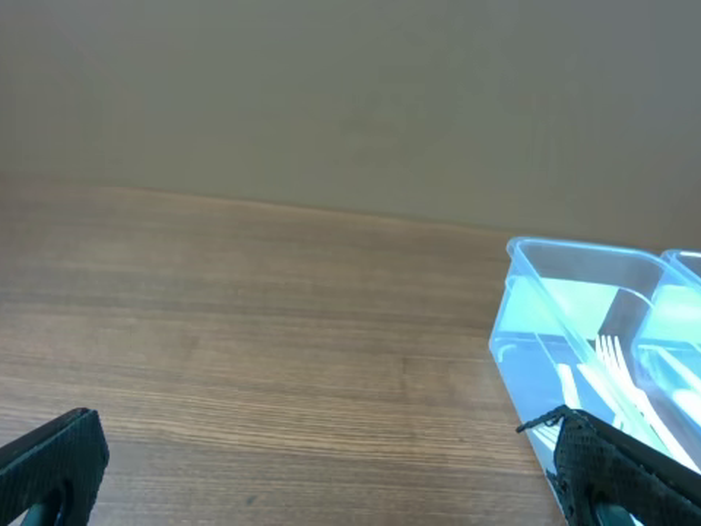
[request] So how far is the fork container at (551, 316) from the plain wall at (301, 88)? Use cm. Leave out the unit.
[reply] 38.5
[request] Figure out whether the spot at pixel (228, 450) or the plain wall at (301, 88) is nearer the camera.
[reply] spot at pixel (228, 450)
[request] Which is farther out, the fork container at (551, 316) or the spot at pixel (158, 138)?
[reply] spot at pixel (158, 138)
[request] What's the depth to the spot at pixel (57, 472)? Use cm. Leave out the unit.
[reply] 7.8
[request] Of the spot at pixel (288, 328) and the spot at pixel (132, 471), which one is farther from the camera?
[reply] spot at pixel (288, 328)
